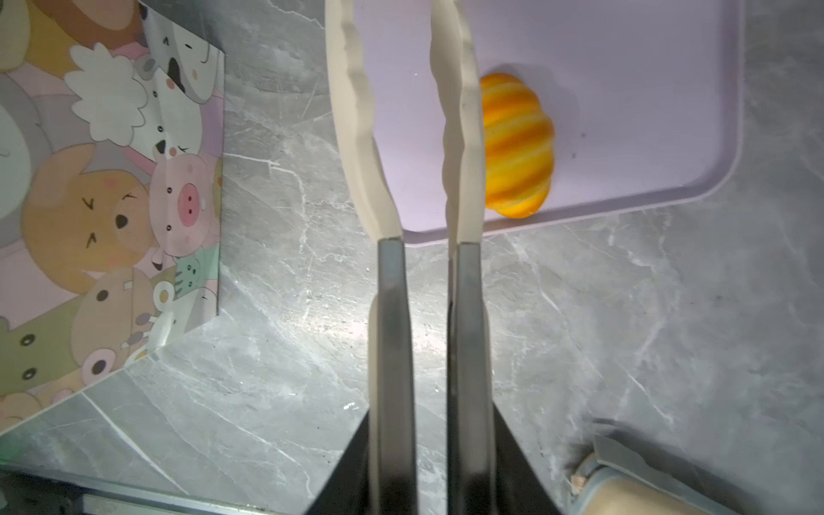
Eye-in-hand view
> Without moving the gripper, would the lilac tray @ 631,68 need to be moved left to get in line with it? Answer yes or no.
yes
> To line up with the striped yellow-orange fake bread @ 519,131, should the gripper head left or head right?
right
